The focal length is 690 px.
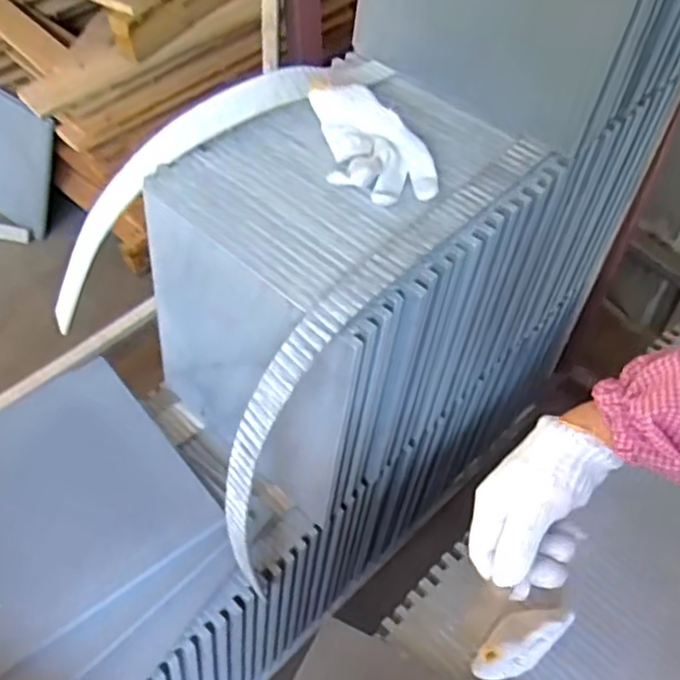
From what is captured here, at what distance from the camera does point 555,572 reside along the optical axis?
48.0 centimetres

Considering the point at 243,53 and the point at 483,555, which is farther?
the point at 243,53

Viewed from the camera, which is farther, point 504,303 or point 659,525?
point 504,303

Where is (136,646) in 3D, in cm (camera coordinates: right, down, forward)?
(-21.8, 32.9, 70.1)

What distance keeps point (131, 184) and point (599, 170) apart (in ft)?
1.828

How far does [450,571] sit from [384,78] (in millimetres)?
592

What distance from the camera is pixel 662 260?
151.1cm

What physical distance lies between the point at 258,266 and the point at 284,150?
19.0 centimetres

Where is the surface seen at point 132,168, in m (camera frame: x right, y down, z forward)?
(-0.241, -0.194, 0.821)

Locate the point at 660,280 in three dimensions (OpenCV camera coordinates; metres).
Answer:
(0.707, -0.122, 1.570)

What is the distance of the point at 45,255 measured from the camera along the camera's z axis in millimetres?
1877

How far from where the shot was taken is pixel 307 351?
0.606 m

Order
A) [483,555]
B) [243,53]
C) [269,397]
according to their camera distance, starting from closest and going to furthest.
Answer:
[483,555] < [269,397] < [243,53]

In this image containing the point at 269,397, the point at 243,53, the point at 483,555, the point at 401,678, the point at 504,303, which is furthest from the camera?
the point at 243,53

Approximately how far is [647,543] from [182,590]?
53.9cm

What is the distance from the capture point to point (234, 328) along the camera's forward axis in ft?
2.440

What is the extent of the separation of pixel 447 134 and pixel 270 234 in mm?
249

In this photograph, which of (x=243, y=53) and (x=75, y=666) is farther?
(x=243, y=53)

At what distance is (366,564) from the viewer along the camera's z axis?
1097 mm

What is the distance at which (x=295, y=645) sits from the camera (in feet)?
3.370

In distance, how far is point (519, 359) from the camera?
1074mm

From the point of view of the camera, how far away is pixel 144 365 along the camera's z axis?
1460mm

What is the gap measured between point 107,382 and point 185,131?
1.042 feet
